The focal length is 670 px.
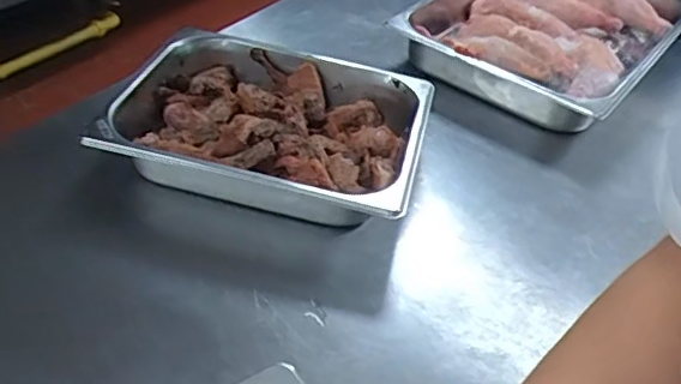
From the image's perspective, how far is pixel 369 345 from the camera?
1.874 ft

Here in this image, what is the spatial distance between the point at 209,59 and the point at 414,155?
0.966 ft

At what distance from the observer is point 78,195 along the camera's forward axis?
676mm

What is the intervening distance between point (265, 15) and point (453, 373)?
620mm

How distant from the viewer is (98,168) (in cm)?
69.7

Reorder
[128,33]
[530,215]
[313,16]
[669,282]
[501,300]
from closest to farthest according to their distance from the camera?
[669,282] → [501,300] → [530,215] → [313,16] → [128,33]

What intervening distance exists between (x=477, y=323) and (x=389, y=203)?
136 millimetres

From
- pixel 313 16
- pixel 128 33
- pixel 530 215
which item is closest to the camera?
pixel 530 215

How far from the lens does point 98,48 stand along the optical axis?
2.111 meters

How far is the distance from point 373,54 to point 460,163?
256mm

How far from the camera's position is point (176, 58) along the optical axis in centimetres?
77.6

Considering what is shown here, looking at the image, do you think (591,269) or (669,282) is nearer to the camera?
(669,282)

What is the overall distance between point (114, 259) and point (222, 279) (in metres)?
0.106

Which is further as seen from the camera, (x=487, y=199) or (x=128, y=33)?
(x=128, y=33)

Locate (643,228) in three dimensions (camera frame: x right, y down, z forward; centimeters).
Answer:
(32.7, 3.9, 72.1)

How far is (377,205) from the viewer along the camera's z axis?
626mm

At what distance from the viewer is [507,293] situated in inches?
25.07

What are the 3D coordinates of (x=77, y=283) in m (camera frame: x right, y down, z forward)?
(-0.235, 0.082, 0.596)

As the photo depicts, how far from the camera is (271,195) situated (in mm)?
647

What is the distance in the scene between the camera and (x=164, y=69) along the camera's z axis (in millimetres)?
762

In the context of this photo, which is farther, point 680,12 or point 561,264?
point 680,12

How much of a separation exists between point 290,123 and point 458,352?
304 millimetres

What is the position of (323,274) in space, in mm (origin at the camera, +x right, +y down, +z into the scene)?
(-16, 77, 625)
